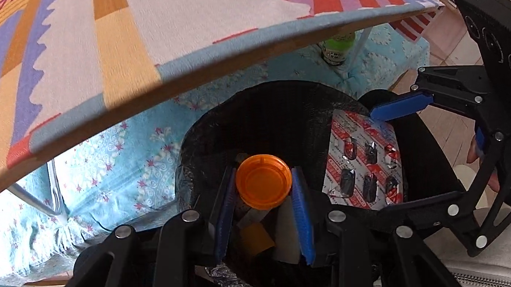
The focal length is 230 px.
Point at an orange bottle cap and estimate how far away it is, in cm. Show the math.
Pixel: (264, 177)
Edges: (263, 154), (263, 209)
Size in the image = 209 - 154 = 55 px
Real size ≈ 3.0 cm
Depth = focal length · real size / size in the image = 230 · 3.0 / 55 = 12.5 cm
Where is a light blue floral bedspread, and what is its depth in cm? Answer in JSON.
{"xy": [116, 179], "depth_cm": 29.7}
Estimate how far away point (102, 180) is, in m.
0.29
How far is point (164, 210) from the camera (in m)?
0.31
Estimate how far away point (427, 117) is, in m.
1.15
